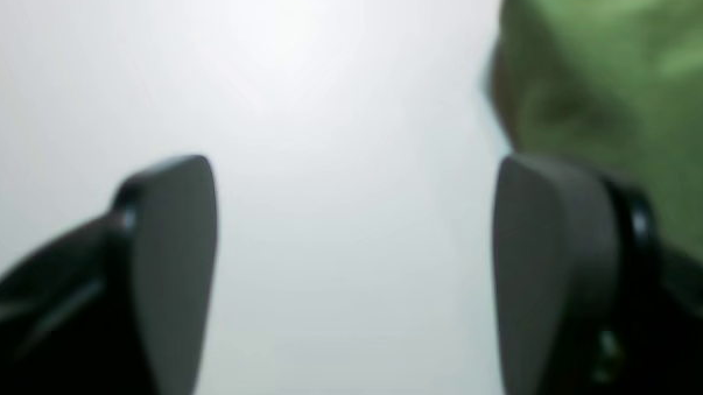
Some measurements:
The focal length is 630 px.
Pixel column 344, row 76 is how far from the camera in inches? Approximately 8.2 inches.
If you measured straight from pixel column 352, row 258 to pixel column 196, row 50 with a ruler, what would you get in inches? Roughly 3.3 inches in a straight line.
How far is pixel column 515, row 58 from me, looking through this camera in inches? Depth: 8.2 inches.
